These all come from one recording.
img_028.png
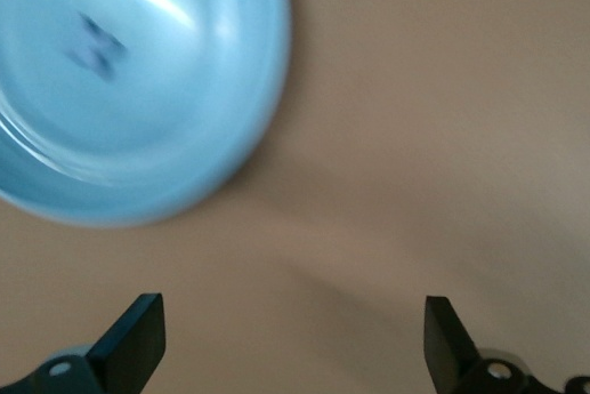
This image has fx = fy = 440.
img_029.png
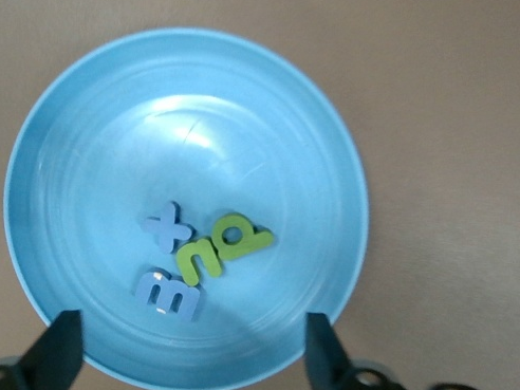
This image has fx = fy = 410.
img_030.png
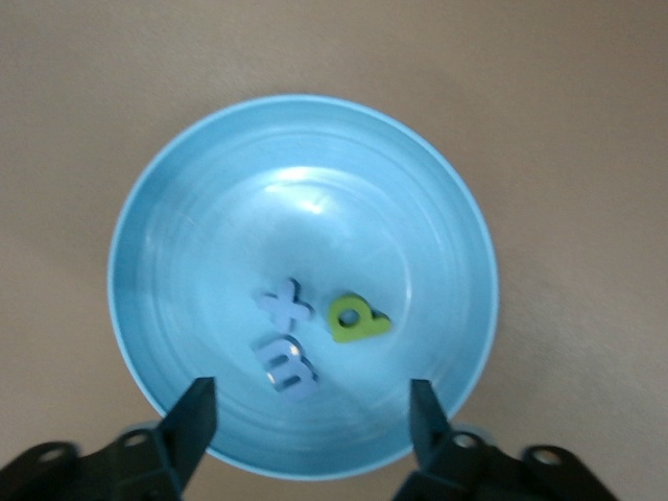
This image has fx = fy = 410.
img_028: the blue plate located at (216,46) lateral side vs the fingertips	Left.
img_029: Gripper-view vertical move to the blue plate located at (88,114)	Up.
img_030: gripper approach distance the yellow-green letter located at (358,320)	2.3 in.
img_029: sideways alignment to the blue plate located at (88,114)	Left: 2.5 in.
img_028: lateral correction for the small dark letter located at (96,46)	Left.
